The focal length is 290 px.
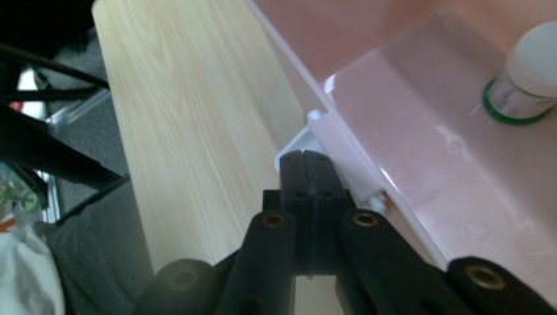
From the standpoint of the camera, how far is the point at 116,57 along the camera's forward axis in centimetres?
33.3

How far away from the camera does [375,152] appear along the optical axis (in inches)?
8.34

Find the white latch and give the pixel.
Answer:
(298, 139)

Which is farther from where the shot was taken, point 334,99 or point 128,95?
point 128,95

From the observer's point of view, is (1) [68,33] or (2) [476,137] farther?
(1) [68,33]

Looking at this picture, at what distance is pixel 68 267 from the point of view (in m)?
0.330

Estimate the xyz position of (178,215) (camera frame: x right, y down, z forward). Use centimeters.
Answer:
(-8.6, 5.1, 24.6)

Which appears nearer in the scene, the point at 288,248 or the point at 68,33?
the point at 288,248

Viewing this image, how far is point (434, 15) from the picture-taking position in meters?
0.230

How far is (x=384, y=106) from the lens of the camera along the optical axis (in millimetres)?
218

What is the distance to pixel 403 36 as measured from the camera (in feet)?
0.760

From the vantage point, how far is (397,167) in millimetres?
204

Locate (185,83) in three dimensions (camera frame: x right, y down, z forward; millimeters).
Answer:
(-93, -75, 289)

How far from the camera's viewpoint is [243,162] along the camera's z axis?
0.243 metres

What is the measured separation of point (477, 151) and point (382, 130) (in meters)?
0.063

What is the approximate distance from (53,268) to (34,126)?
0.699 feet

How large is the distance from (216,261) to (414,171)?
0.164 metres

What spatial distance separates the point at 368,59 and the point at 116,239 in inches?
12.88
